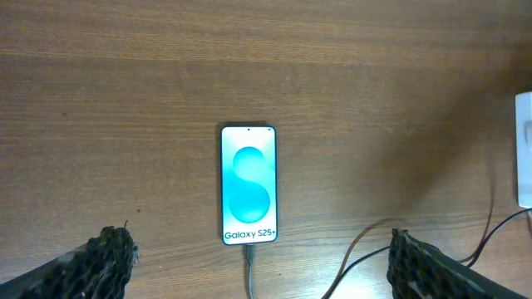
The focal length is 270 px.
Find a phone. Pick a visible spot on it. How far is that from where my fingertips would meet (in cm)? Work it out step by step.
Where the fingertips would meet: pixel (263, 245), depth ~ 9.5 cm
Phone: pixel (248, 142), depth ~ 36.2 cm
Forward = object depth - fingertip depth = 36.2 - 9.5 = 26.7 cm
Right of the fingertips ~ -2.4 cm
Down from the fingertips ~ -4.4 cm
Total distance = sqrt(forward**2 + right**2 + down**2) = sqrt(26.7**2 + (-2.4)**2 + (-4.4)**2) = 27.2 cm
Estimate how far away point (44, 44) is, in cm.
31.8
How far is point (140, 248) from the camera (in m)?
0.339
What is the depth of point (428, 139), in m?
0.441
